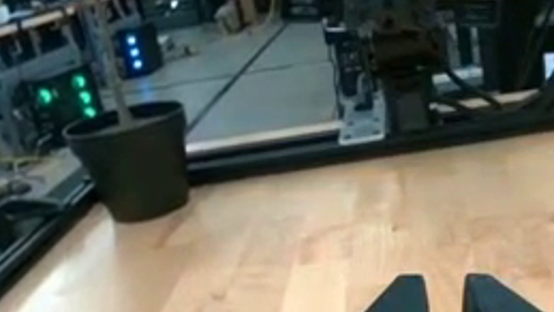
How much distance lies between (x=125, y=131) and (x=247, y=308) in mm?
257

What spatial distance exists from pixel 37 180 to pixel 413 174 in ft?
12.787

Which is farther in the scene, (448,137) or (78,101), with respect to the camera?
(78,101)

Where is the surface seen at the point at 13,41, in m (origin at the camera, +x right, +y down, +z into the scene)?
(-1.797, -0.785, 5.164)

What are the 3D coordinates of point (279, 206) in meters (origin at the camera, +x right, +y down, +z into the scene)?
(0.004, 0.050, 0.685)

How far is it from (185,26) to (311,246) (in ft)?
19.520

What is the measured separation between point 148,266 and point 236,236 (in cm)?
8.0

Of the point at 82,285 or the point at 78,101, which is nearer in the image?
the point at 82,285

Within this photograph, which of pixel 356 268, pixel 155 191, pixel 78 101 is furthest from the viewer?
pixel 78 101

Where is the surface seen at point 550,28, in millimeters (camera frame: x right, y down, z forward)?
(386, -181, 942)

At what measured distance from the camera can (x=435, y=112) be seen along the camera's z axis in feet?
2.499

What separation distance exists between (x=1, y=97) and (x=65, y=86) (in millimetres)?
614

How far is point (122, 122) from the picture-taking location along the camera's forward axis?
2.405 feet

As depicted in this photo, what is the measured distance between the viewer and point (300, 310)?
48.1 cm

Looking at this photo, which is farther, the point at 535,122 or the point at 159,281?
the point at 535,122

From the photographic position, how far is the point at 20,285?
64.1cm

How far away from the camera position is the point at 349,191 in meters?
0.681

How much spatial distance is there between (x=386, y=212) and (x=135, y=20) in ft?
19.391

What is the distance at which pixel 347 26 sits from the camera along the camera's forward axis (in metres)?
0.580

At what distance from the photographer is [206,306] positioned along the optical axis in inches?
20.39

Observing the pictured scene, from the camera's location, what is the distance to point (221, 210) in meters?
0.708

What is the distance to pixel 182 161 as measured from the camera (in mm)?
739

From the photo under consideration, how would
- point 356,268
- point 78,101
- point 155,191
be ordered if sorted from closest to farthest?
1. point 356,268
2. point 155,191
3. point 78,101
